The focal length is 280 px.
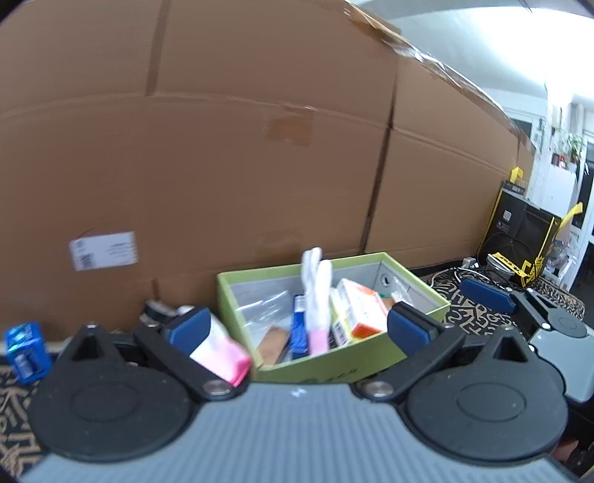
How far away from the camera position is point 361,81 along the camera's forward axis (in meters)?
0.331

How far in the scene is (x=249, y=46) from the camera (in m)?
0.244

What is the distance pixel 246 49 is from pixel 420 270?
0.568 meters

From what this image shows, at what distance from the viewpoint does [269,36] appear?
247 millimetres

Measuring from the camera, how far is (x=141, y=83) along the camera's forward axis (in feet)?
0.685

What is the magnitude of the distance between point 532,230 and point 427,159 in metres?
0.467

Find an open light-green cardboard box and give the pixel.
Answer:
[238, 297]

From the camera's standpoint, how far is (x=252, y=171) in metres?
0.315

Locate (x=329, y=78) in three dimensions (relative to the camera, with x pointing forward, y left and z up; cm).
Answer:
(30.7, -4.0, 20.8)

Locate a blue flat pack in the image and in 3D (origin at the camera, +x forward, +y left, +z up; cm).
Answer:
(299, 327), at (33.1, -0.2, -10.6)

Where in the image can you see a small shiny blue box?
[26, 351]

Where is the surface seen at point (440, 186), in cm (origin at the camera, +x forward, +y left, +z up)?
(51.5, -29.8, 11.6)

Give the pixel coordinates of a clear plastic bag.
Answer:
(260, 308)

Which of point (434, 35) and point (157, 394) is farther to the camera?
point (434, 35)

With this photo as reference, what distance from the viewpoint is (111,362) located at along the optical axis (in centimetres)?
6.0

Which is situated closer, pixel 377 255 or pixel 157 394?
pixel 157 394

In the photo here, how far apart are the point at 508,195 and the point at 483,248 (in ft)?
0.608

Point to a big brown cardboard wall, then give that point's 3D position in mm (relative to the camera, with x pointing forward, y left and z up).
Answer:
(223, 149), at (286, 83, 103)

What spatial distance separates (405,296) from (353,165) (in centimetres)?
22.4

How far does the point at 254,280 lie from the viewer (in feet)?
1.195

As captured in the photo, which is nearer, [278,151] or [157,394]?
[157,394]

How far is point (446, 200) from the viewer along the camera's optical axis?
54.3 cm
